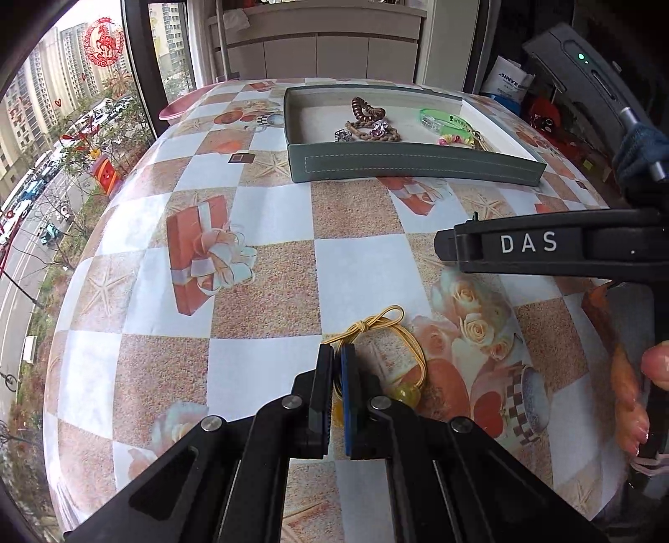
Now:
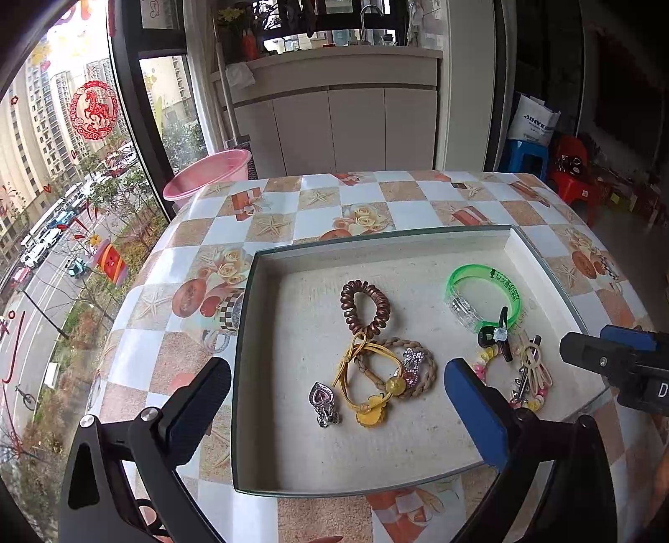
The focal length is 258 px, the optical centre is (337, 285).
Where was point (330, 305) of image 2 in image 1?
[339, 116]
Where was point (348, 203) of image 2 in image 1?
hidden
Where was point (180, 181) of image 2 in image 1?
[173, 107]
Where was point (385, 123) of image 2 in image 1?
[367, 68]
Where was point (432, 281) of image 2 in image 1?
[408, 114]
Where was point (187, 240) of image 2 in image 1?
[218, 102]
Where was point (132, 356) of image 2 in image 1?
[176, 149]
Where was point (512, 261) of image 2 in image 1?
[466, 120]
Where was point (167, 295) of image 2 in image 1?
[207, 121]
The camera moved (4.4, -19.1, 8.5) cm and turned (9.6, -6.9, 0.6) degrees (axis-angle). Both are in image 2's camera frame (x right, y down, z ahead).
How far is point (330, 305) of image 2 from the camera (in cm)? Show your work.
Match in image 1: (339, 116)
Lens distortion: too large to triangulate
Depth ≈ 23.5 cm
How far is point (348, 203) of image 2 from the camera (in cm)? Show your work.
Match in image 1: hidden, so can't triangulate
Depth ≈ 35.3 cm
